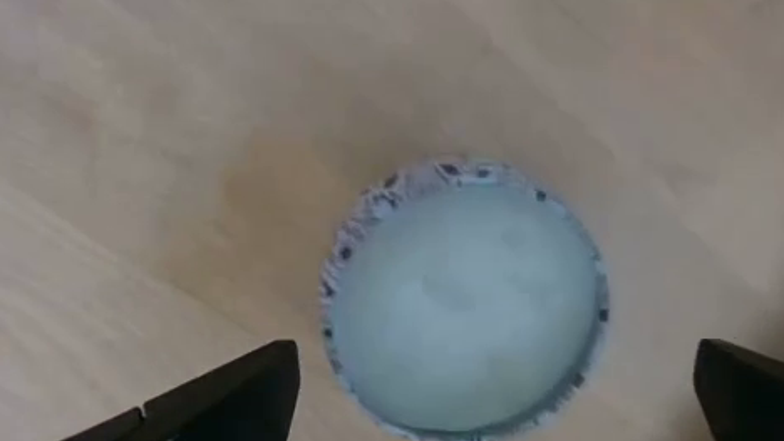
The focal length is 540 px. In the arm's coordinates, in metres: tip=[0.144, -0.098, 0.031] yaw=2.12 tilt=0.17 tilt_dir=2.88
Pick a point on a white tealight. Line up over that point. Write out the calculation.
White tealight: at (463, 309)
Going straight down, the gripper lands at: (487, 346)
Error right in the picture ≈ -0.006 m
Error up in the picture ≈ 0.009 m
Picture right, in the arm's axes = (cos(yaw), sin(yaw)) = (cos(2.12), sin(2.12)) = (-0.522, 0.853)
Picture up, in the arm's axes = (-sin(yaw), cos(yaw)) = (-0.853, -0.522)
Move = error right × picture right + error up × picture up = -0.006 × (-0.522, 0.853) + 0.009 × (-0.853, -0.522) = (-0.005, -0.010) m
Target = tip + move = (0.144, -0.098) + (-0.005, -0.010) = (0.139, -0.108) m
Length of the move = √((-0.005)² + (-0.010)²) = 0.011 m
Lined up before moving (within 0.02 m)? 0.011 < 0.02, so yes
